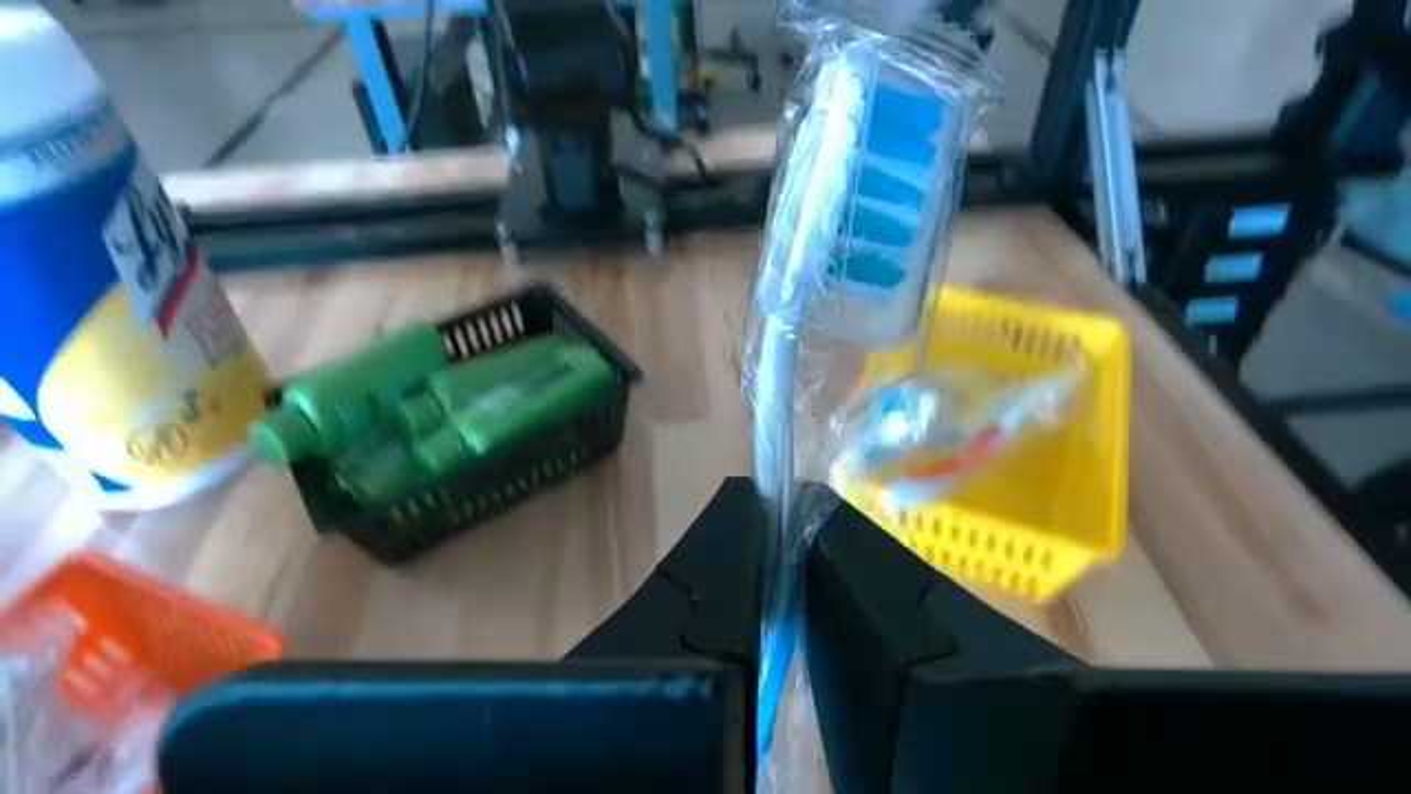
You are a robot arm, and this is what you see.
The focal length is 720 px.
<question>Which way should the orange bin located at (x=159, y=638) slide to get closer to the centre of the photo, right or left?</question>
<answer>Right</answer>
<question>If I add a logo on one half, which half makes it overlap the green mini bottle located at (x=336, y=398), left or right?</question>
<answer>Left</answer>
